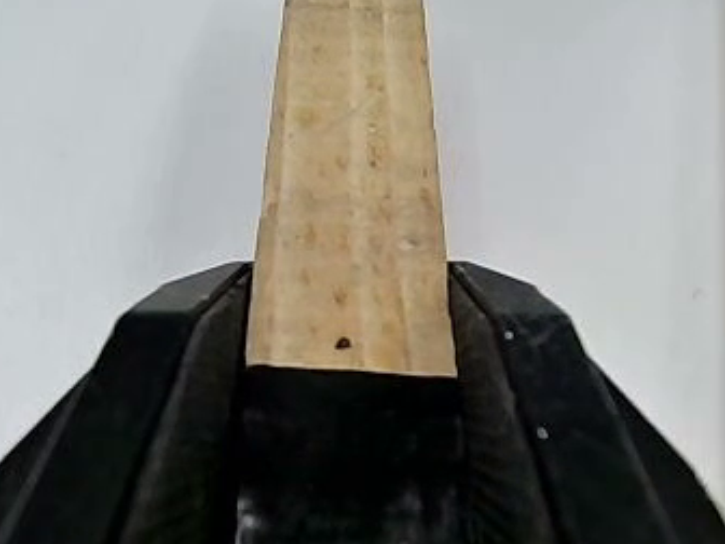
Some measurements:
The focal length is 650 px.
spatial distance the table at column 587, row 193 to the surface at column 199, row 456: 0.11 meters
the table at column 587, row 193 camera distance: 0.15 meters
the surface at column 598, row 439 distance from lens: 0.06 meters
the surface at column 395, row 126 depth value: 0.11 meters
